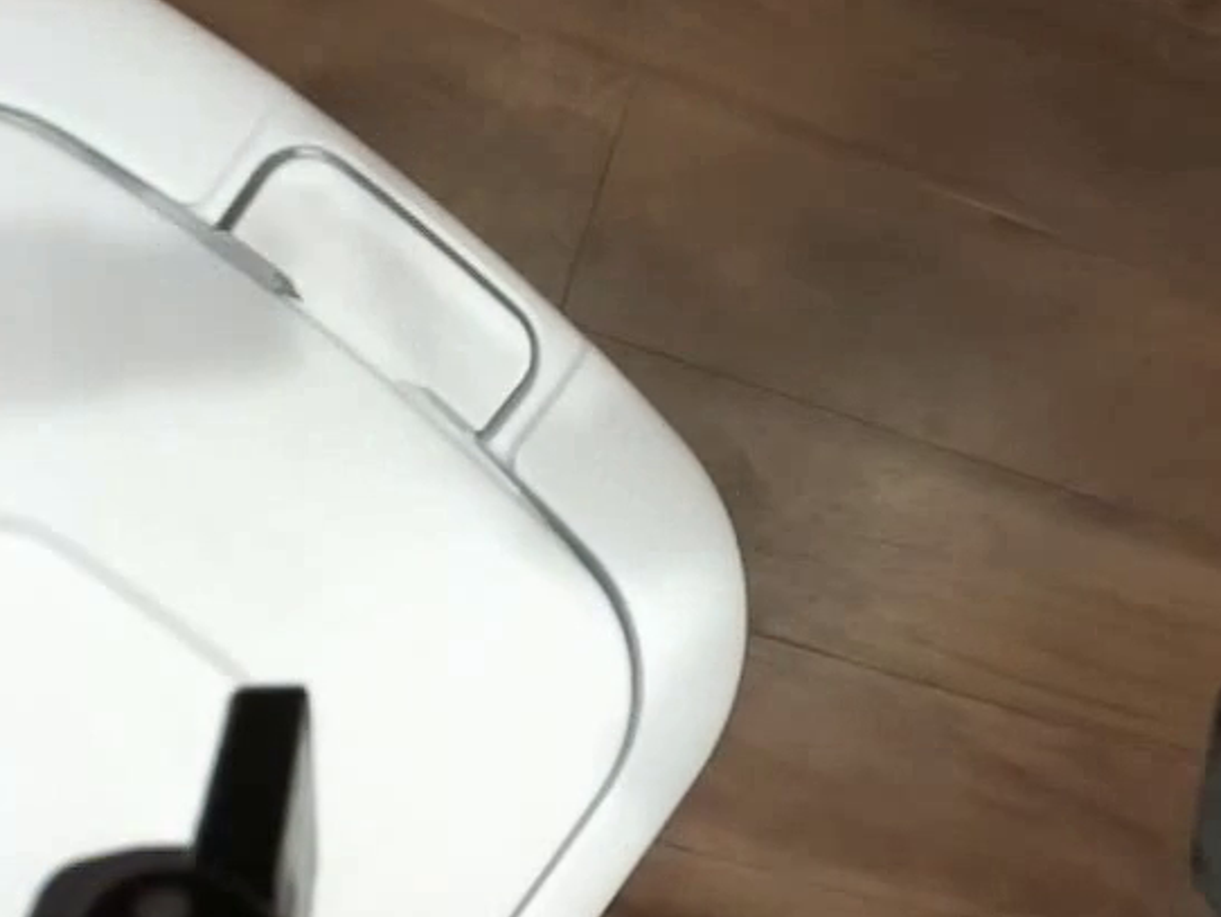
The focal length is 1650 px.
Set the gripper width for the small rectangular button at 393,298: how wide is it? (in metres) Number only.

0.037

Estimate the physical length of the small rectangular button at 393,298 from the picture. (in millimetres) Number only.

86

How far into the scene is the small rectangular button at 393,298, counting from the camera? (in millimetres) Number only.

427

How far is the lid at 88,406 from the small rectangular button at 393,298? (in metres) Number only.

0.082

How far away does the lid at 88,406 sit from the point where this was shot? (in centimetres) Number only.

41.1

